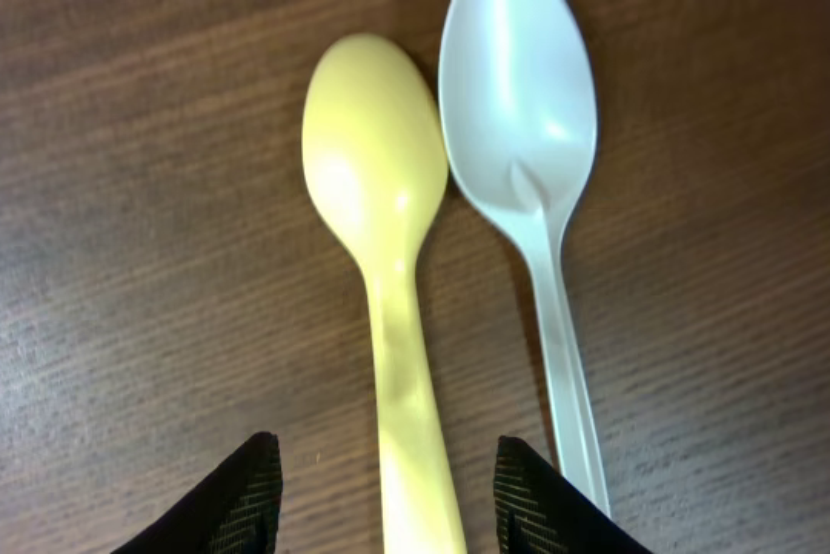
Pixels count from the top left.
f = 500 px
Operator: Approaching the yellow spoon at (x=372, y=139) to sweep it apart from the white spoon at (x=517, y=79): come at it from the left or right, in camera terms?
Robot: right
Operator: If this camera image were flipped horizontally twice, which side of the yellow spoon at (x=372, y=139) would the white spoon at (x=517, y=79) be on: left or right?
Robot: right
